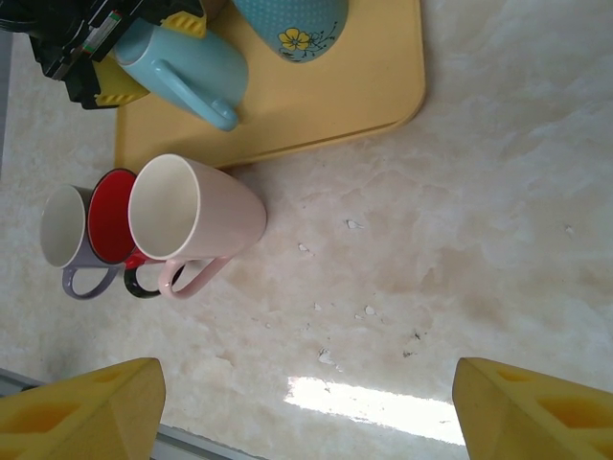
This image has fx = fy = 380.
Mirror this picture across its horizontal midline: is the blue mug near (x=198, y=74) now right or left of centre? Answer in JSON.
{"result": "left"}

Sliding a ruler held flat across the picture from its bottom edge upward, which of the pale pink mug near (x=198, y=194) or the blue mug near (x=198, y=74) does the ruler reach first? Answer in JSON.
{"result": "the pale pink mug"}

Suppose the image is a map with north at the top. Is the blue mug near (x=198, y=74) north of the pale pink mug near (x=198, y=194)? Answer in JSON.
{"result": "yes"}

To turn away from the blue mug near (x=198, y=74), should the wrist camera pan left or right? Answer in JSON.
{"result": "right"}

